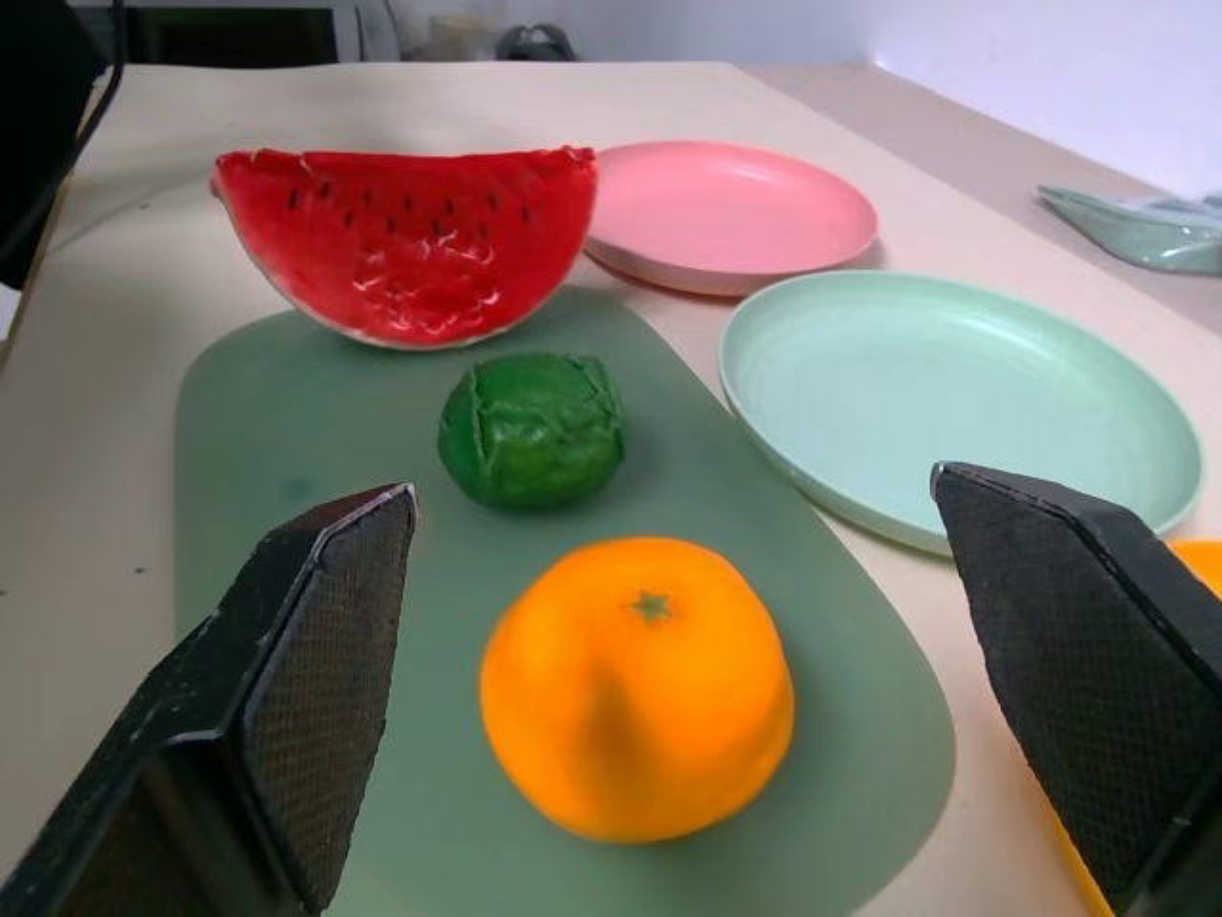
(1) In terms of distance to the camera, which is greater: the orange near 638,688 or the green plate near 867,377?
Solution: The green plate is further.
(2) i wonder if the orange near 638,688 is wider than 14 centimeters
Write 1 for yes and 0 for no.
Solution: 0
